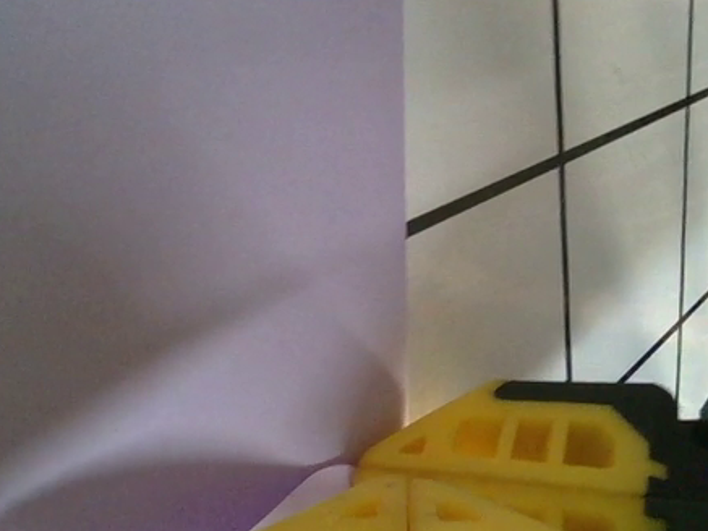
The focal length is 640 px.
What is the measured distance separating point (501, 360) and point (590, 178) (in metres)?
0.069

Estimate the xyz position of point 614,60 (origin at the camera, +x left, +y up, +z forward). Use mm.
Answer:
(-85, 67, 205)

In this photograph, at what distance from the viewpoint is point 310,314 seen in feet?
0.440

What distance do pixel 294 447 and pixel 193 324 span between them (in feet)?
0.126

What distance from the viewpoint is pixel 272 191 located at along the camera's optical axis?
0.123 m

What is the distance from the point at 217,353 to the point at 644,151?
182 mm

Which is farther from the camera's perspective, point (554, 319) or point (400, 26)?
point (554, 319)

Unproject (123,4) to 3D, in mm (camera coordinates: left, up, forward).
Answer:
(35, 40, 99)

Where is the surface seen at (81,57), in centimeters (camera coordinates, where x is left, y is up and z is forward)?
(4.0, 3.0, 9.6)

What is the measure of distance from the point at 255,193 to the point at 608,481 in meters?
0.087

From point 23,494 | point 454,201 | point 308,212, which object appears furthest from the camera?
point 454,201

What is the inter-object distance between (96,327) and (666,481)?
106 millimetres

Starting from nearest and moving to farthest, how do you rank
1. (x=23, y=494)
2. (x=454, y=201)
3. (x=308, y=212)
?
(x=23, y=494)
(x=308, y=212)
(x=454, y=201)

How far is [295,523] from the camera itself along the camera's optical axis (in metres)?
0.076

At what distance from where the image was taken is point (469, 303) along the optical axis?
0.563 ft

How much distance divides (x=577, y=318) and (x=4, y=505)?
0.176 m

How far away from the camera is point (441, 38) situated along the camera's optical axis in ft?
0.485

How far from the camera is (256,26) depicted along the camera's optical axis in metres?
0.115

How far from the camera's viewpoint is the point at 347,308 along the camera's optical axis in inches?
5.56

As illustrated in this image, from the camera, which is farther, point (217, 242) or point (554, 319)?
point (554, 319)

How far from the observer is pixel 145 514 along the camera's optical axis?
0.378 feet

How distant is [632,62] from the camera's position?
0.702 ft

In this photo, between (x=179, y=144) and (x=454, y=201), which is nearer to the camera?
(x=179, y=144)
